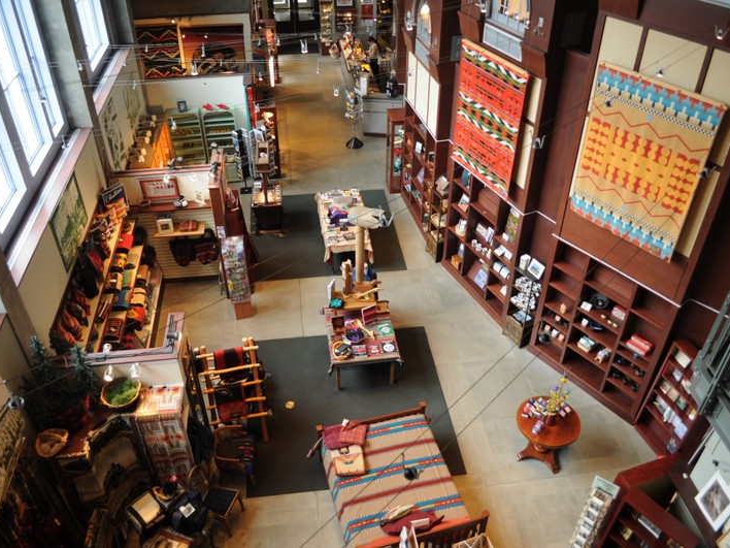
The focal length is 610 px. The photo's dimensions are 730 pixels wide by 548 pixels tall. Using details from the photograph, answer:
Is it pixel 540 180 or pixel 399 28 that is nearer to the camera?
pixel 540 180

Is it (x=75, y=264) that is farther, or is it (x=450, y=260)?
(x=450, y=260)

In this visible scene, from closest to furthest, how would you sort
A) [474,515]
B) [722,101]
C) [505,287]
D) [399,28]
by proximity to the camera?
[722,101] < [474,515] < [505,287] < [399,28]

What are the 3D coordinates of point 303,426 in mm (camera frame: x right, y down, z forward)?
(-838, 2082, 8373)

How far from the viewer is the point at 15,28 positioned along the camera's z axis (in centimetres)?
791

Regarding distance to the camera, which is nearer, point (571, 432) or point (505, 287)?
point (571, 432)

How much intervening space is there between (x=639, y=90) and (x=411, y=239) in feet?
20.1

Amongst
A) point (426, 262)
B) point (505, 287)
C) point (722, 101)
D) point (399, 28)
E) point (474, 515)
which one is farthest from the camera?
point (399, 28)

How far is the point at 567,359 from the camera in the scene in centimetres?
909

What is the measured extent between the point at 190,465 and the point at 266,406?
1.62m

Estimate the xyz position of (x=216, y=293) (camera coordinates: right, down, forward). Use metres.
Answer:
(-2.61, 0.34, 10.74)

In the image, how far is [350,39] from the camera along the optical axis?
65.3 ft

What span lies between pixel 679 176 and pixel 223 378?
5.77 metres

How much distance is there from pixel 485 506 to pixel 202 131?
32.3 feet

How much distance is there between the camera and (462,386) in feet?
29.4

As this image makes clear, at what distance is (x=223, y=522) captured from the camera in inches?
276

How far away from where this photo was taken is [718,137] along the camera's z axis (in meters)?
5.91

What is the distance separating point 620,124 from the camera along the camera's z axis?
674 cm

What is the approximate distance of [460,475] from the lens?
774 cm

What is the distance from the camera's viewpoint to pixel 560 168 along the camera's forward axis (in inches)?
318

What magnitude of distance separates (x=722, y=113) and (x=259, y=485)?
647cm

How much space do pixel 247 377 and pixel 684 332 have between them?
17.6ft

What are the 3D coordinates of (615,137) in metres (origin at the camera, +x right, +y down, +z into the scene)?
(2.77, -1.51, 6.84)
